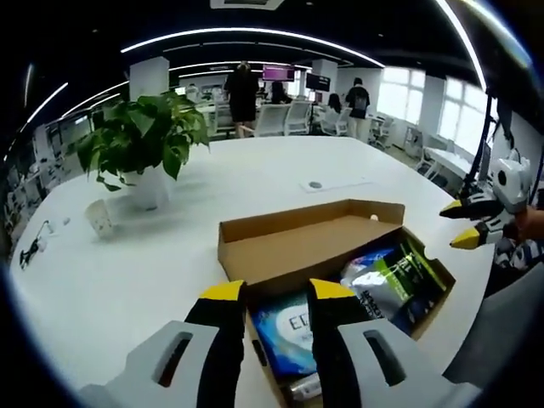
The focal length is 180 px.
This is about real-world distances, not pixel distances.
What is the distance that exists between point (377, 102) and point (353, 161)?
544.2 cm

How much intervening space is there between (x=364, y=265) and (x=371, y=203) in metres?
0.170

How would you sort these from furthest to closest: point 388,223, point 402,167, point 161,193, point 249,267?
point 402,167
point 161,193
point 388,223
point 249,267

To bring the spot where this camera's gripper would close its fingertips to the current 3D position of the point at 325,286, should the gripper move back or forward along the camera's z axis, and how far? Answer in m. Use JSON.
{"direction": "back", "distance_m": 0.030}

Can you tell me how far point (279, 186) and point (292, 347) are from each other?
426mm

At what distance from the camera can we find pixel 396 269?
0.662 ft

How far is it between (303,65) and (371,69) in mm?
2558

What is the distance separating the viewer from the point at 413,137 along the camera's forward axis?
11.537ft

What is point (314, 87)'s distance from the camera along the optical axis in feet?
10.535

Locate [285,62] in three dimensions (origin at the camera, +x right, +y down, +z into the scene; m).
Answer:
(0.248, -5.185, 5.188)

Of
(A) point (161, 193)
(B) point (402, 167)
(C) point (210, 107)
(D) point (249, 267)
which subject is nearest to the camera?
(D) point (249, 267)

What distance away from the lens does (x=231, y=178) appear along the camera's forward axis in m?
0.555

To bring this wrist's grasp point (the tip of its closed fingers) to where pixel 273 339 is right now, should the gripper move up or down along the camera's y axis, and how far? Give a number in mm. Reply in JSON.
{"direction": "down", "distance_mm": 113}

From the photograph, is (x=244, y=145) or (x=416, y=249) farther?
(x=244, y=145)

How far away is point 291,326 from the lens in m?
0.185

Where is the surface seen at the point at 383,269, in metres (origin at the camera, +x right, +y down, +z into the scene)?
(0.144, 0.092, 0.204)

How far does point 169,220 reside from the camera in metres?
0.376

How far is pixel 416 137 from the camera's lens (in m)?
3.411

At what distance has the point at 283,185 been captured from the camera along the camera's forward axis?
1.746ft

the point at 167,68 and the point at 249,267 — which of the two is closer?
the point at 249,267

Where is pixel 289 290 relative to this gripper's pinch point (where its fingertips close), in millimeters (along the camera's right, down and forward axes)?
(17, 65, 91)

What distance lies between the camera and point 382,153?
3.092 ft

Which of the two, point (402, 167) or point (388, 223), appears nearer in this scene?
point (388, 223)

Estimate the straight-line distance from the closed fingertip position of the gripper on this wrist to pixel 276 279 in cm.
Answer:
7.6

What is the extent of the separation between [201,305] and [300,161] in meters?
0.682

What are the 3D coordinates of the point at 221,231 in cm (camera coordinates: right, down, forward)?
(-9.8, 5.0, 29.4)

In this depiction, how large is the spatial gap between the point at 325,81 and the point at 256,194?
12.856 ft
